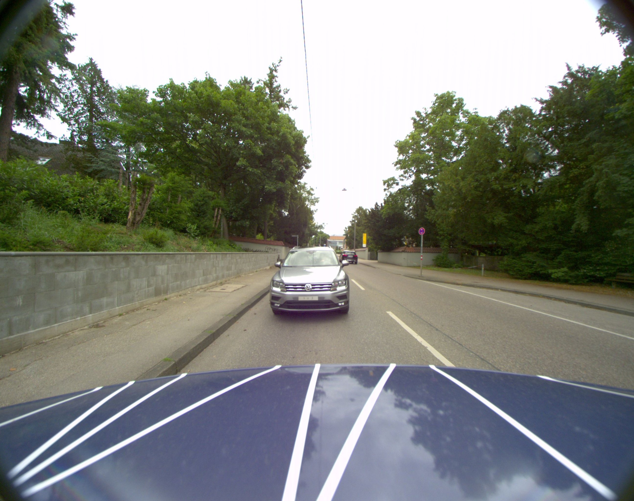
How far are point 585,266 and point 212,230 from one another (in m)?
19.0

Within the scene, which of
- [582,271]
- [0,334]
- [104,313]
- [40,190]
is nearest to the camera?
[0,334]

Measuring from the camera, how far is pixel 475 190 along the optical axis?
39.4 ft

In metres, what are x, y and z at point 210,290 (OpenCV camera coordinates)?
(-3.89, 1.36, 8.05)

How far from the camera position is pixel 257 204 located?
1861 cm

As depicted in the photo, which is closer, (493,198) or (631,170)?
(631,170)

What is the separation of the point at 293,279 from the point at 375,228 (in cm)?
2395

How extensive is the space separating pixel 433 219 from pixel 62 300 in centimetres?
1803

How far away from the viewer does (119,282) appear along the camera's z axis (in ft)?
14.3

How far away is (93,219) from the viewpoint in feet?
24.4

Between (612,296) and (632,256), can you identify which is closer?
(612,296)

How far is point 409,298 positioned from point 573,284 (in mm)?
9106

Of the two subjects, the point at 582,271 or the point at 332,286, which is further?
the point at 582,271

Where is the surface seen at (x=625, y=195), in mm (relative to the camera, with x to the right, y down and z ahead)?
(11193, -2108, 8121)

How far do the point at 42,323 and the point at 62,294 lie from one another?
1.46 feet

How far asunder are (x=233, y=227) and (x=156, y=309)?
18781 mm

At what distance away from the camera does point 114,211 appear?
827 centimetres

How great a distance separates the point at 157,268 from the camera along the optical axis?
5.41 m

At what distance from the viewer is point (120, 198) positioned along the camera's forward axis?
8657 millimetres

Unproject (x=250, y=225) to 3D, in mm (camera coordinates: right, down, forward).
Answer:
(-5656, -2273, 18547)

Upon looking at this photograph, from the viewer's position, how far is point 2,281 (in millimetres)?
2754

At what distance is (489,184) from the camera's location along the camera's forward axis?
1227 cm

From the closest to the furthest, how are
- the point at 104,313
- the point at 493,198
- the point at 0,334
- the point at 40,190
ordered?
the point at 0,334 → the point at 104,313 → the point at 40,190 → the point at 493,198
